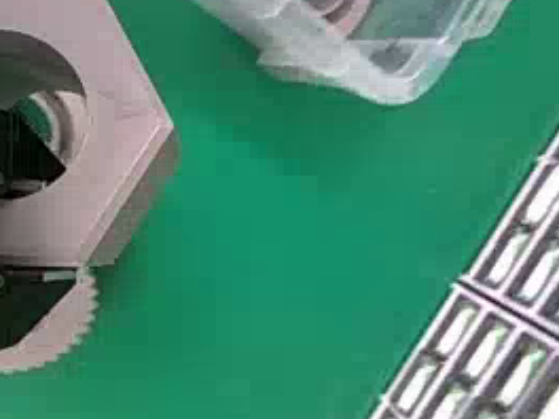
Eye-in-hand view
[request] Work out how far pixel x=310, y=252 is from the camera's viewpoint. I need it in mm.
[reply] It's 442 millimeters away.
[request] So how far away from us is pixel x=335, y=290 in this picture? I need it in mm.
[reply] 472 millimeters, roughly.
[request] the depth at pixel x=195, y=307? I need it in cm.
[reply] Pixel x=195, y=307 sits about 40.7 centimeters away.
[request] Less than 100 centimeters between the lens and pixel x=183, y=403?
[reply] Yes
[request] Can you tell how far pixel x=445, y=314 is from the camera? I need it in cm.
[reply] 53.4 centimeters from the camera.
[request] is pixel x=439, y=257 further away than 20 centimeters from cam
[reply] Yes
